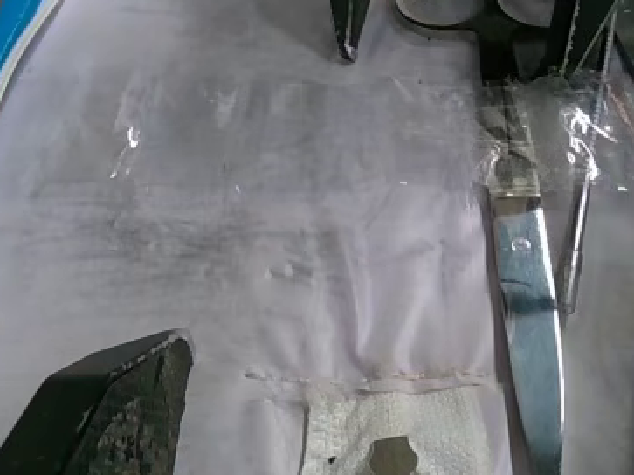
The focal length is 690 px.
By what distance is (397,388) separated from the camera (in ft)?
0.33

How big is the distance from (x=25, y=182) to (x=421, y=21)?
92 millimetres

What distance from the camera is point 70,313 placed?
118 millimetres

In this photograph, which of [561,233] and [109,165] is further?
[109,165]

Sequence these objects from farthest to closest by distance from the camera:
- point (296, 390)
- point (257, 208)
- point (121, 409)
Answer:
point (257, 208) → point (296, 390) → point (121, 409)

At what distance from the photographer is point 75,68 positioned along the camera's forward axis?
0.16 meters

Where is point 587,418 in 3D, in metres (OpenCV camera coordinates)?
(0.038, 0.025, 0.093)

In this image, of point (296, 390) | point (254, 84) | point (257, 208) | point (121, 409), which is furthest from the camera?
point (254, 84)

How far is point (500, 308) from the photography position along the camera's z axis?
0.11 m

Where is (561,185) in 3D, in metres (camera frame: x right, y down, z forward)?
(0.044, -0.009, 0.121)

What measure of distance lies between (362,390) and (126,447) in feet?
0.13

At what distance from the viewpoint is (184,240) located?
0.416 feet

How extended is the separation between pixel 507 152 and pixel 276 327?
0.179 ft

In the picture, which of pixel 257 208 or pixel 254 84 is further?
pixel 254 84

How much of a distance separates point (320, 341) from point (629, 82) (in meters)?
0.08

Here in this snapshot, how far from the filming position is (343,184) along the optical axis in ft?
0.43

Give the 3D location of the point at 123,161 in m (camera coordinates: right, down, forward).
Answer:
(-0.039, -0.015, 0.143)

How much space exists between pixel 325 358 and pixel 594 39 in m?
0.09

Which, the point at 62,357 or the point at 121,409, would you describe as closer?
the point at 121,409

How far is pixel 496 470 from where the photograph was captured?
0.298ft

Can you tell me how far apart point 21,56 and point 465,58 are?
3.96 inches

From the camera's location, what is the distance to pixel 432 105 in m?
0.14

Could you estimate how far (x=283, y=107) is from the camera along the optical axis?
147 millimetres
